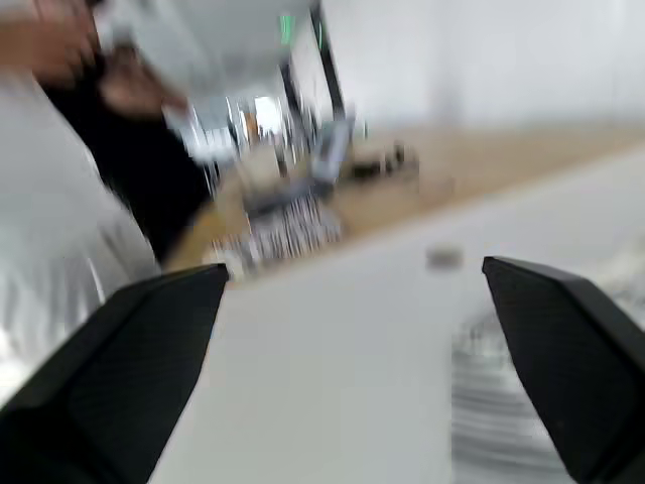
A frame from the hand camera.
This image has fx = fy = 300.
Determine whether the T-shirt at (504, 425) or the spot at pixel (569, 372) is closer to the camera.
spot at pixel (569, 372)
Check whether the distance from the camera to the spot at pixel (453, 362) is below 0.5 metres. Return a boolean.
True
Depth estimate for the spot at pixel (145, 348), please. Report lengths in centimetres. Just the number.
6.3
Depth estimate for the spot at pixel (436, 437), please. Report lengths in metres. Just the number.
0.221
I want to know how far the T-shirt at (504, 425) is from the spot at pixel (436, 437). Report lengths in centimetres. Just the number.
4.9
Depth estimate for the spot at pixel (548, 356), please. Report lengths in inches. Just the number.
2.7
